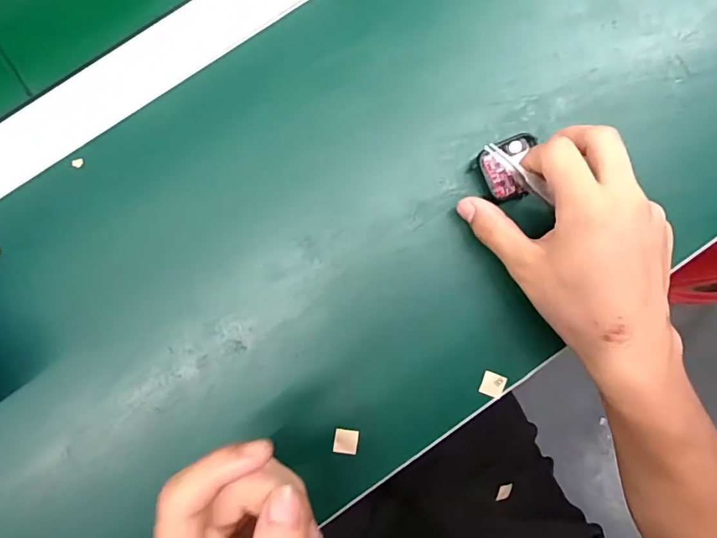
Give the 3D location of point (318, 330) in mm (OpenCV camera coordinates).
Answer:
(-27, 42, 316)

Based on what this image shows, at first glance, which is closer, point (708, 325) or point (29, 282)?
point (29, 282)

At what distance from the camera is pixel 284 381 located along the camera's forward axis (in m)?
0.311

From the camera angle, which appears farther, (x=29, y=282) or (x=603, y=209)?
(x=29, y=282)

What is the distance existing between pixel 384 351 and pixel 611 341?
5.43 inches

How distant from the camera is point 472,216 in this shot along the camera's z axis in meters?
0.302

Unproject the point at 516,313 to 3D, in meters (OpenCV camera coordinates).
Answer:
(0.109, 0.031, 0.321)

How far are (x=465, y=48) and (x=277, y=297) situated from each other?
222 millimetres

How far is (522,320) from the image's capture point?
32.0 centimetres

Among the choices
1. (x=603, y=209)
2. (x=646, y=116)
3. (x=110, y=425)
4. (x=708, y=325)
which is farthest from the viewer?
(x=708, y=325)

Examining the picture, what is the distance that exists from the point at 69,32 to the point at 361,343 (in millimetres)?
366

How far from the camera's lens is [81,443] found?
0.304 metres

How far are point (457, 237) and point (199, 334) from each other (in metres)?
0.187

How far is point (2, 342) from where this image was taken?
0.307 m

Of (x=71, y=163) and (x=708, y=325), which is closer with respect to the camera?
(x=71, y=163)

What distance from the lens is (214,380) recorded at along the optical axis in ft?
1.010

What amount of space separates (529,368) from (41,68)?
44.7 cm

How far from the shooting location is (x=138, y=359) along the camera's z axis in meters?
0.309

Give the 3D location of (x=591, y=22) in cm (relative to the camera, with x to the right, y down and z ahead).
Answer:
(16.4, -17.4, 32.8)

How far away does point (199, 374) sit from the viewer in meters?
0.307

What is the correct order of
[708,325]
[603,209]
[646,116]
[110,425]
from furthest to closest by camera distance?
1. [708,325]
2. [646,116]
3. [110,425]
4. [603,209]

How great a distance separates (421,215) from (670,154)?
192 millimetres

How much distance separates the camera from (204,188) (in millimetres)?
322
